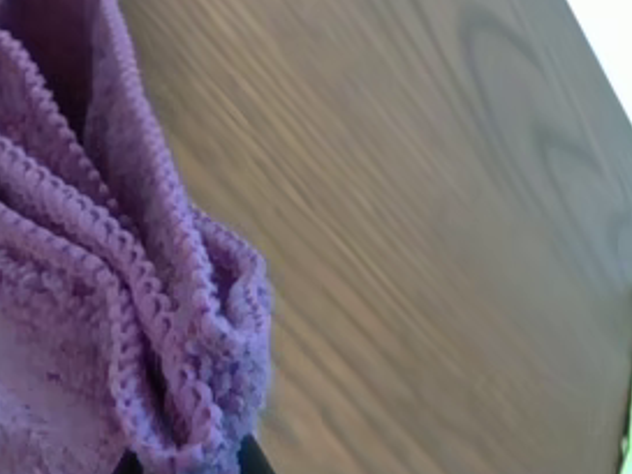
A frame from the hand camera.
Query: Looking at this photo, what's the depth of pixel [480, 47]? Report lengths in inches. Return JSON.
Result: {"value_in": 17.3}
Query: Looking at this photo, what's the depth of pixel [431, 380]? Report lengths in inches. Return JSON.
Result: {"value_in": 16.0}
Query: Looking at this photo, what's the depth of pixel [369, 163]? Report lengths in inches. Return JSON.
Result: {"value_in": 14.2}
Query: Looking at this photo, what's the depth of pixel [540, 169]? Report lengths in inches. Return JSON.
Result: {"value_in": 19.8}
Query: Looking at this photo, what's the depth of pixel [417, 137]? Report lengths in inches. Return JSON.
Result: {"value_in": 15.4}
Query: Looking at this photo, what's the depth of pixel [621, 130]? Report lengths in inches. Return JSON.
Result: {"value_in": 23.9}
